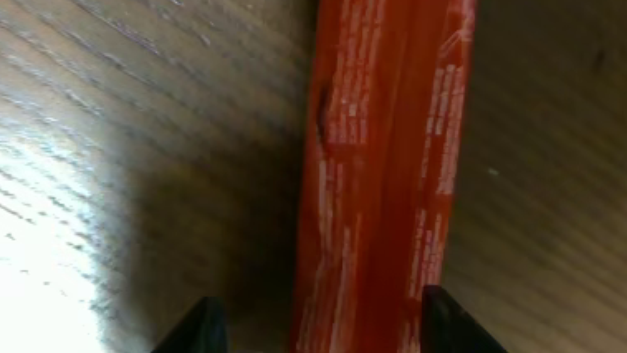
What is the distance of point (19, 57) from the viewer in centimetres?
8.7

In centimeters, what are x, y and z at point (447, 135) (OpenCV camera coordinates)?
(2.3, -0.7, 9.1)

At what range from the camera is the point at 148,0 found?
3.50 inches

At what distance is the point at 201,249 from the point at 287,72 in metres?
0.036

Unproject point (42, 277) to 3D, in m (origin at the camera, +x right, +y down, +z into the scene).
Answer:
(-0.048, 0.018, 0.095)

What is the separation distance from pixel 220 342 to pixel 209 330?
10mm

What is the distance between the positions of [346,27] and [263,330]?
5.9 cm

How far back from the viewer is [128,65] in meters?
0.090

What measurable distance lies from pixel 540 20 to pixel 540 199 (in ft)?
0.119

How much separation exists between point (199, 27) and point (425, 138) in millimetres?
43

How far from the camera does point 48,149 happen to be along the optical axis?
9.1 centimetres

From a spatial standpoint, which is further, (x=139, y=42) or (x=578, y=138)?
(x=578, y=138)

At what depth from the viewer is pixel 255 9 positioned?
0.093 metres

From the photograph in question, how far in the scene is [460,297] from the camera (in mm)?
113

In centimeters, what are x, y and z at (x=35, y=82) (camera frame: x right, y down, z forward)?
(-4.6, -1.6, 8.8)

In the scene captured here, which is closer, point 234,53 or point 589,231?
point 234,53

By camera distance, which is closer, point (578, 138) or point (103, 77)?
point (103, 77)

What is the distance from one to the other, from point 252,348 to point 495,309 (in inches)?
2.02

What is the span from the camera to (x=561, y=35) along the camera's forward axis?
0.346 ft

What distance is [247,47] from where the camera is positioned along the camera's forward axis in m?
0.094

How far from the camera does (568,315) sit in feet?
0.391
